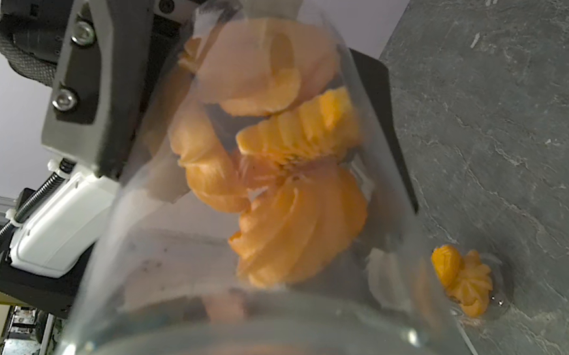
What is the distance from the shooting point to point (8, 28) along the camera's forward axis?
0.186 m

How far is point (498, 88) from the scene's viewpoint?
0.494 metres

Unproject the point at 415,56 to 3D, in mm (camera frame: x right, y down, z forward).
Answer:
(185, -163, 625)

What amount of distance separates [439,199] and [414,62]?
0.638 feet

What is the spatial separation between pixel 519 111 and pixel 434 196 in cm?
13.4

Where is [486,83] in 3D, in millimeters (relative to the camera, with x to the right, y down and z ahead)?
(229, -103, 511)

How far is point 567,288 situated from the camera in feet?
1.317

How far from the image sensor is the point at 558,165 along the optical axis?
423 millimetres

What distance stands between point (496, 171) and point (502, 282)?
0.344ft

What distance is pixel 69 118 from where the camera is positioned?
0.367 ft

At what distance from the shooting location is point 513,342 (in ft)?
1.433

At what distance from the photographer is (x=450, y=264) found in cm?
42.5

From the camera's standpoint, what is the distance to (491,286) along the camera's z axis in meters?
0.439

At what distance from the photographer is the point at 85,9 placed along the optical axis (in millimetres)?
119

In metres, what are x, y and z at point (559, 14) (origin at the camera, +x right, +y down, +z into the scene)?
(0.272, -0.154, 0.444)
